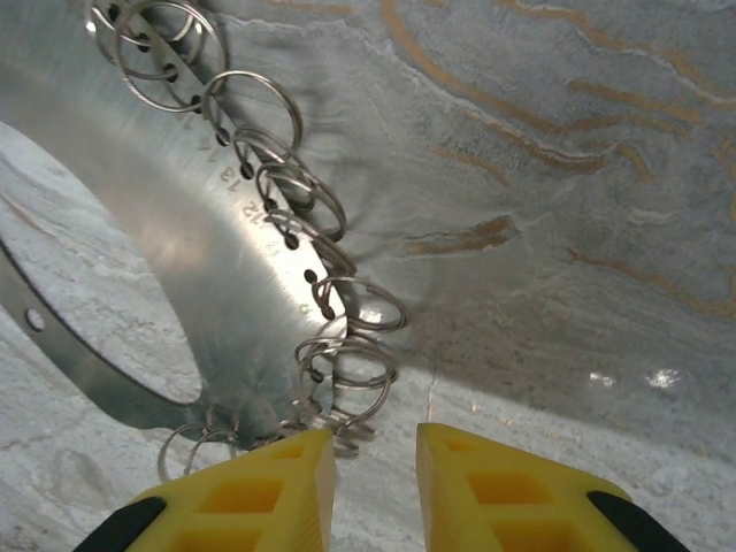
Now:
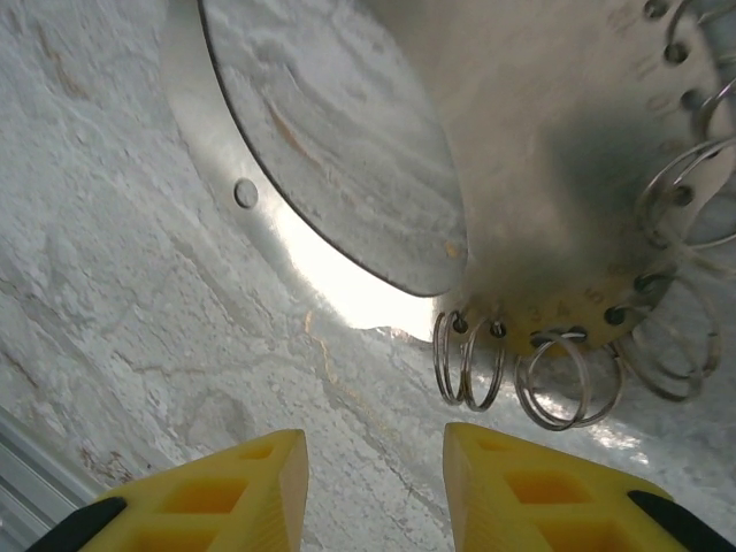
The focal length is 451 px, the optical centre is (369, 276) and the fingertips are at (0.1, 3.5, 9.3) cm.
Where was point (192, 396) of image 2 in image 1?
[51, 459]
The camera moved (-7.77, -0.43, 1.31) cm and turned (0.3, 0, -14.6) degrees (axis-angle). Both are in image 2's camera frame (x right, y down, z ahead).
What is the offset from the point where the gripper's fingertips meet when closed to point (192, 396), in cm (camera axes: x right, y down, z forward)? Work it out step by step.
Match in image 1: (51, 459)
Lens distortion: small
Without the rotation = (51, 459) rotated by (-0.3, 0, 14.6) degrees = (14, 375)
Disparity in x = 14 − 192 = -178 px
Pixels from centre = 14 − 369 = -355 px
Depth = (focal length × move right − pixels from centre × move ahead) ÷ disparity = (451 × (-7.77) − (-355) × 1.31) ÷ (-178) = (-3504.27 − (-465.05)) ÷ (-178) = -3039.22 ÷ (-178) = 17.1 cm
Right of the camera = (x − centre x) × depth ÷ focal length = (192 − 369) × 17.1 ÷ 451 = -6.7 cm
Down from the camera = (y − centre y) × depth ÷ focal length = (396 − 276) × 17.1 ÷ 451 = 4.5 cm
From the fingertips = (right, down, depth) − fingertips = (-6.7, 4.5, 17.1) − (0.1, 3.5, 9.3) = (-6.8, 1.0, 7.8) cm
Between the fingers? no
